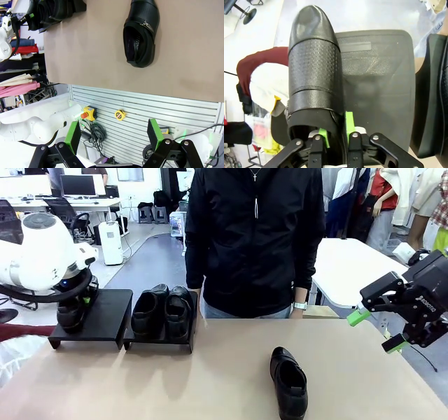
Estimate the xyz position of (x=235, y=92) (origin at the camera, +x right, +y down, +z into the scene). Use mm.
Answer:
(-1498, 89, 1453)

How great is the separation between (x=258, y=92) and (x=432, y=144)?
2.732 feet

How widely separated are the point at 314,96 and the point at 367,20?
140.7cm

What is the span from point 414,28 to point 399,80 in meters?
1.374

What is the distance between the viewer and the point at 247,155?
1246 mm

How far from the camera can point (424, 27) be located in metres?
1.105

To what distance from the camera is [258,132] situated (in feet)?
3.688

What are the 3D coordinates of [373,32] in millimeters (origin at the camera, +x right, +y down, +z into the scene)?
(60, -88, 189)

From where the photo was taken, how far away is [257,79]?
24.00 inches

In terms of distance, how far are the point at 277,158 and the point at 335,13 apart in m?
1.577

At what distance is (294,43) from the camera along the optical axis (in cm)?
15.4

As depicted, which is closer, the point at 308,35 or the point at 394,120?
the point at 308,35

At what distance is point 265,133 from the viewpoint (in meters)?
1.109

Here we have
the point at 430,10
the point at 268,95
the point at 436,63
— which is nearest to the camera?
the point at 436,63

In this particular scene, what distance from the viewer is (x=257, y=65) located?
0.564 meters

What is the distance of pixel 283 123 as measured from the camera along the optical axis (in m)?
0.850

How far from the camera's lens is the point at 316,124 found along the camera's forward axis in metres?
0.110

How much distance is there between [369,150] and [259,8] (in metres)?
2.691

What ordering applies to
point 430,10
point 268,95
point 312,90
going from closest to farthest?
point 312,90
point 268,95
point 430,10

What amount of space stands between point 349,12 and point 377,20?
0.344 metres

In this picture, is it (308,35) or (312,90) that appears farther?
(308,35)

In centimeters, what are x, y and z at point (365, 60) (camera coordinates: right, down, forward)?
(4.6, -4.1, 19.7)
